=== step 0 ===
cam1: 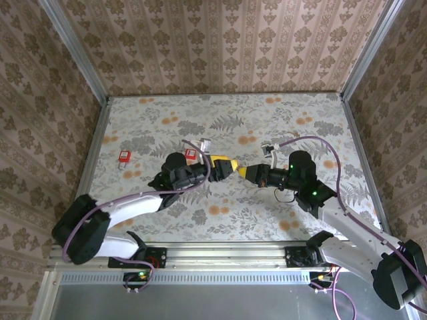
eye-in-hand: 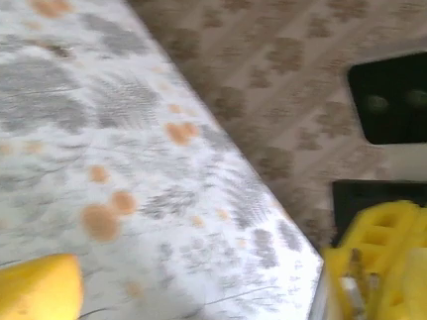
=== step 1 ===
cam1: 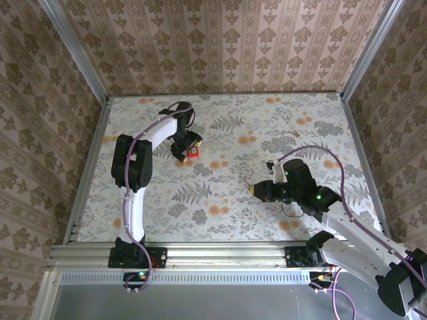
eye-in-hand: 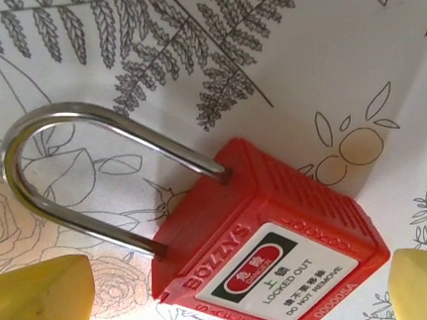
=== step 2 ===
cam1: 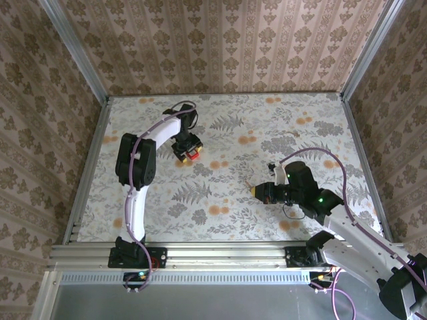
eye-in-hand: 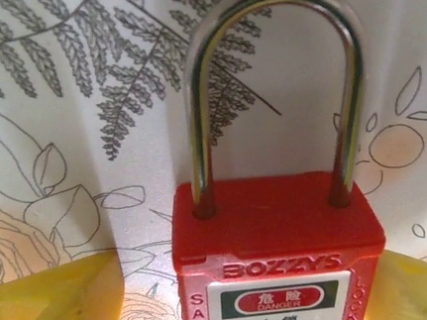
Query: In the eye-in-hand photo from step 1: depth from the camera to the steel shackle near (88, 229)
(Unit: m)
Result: 0.097
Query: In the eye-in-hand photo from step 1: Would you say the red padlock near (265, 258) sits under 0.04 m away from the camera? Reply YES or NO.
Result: NO
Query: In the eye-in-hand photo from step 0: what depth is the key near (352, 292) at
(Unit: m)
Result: 0.117
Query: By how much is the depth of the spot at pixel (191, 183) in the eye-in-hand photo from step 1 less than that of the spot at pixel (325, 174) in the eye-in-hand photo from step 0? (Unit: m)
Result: 0.580
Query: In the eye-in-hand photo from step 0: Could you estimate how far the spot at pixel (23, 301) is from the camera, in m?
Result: 0.076
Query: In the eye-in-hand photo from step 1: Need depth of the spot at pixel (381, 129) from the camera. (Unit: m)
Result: 0.096
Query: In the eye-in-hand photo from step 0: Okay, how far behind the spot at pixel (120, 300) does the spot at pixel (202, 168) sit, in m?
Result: 0.218
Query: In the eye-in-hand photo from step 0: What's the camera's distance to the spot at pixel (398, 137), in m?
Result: 0.168
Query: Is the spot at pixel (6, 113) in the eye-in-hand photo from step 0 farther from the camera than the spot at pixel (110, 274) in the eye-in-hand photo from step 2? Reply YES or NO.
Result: YES
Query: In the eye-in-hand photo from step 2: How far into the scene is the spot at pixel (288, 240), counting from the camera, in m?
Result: 0.072
